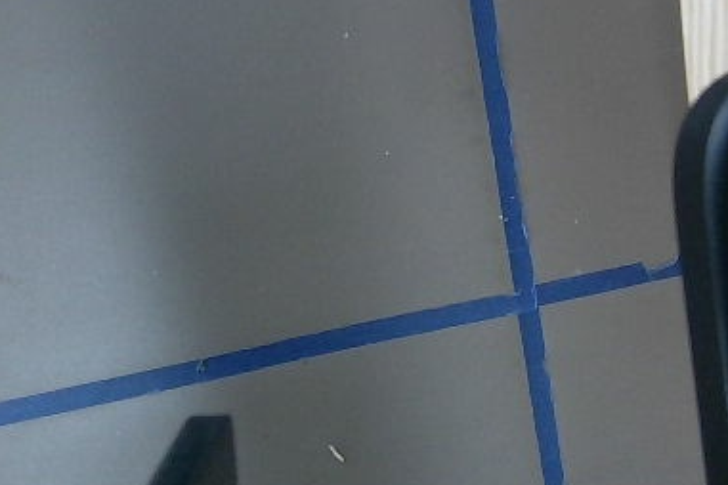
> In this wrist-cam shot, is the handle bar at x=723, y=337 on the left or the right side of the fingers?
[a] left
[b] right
[b]
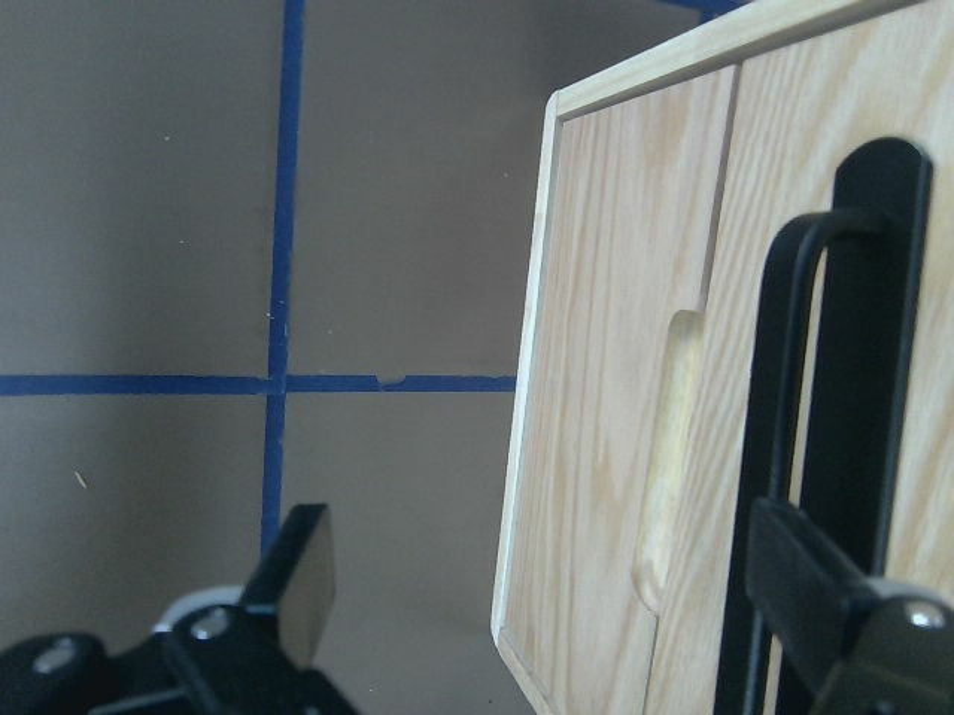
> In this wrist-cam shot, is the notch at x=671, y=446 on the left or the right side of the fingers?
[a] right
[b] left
[a]
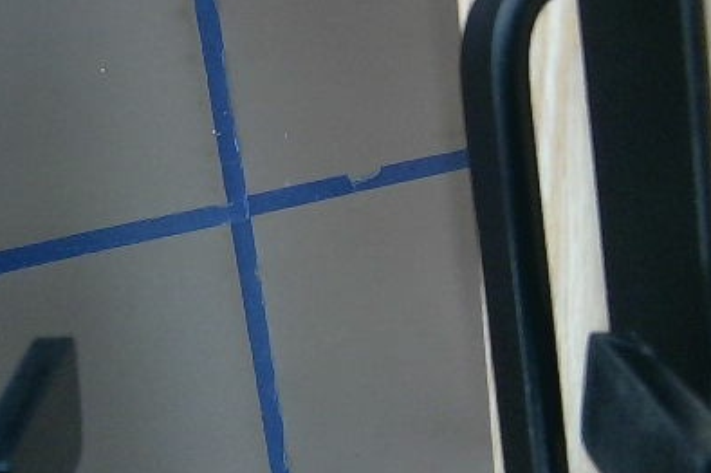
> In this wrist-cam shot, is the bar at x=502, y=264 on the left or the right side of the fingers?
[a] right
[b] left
[a]
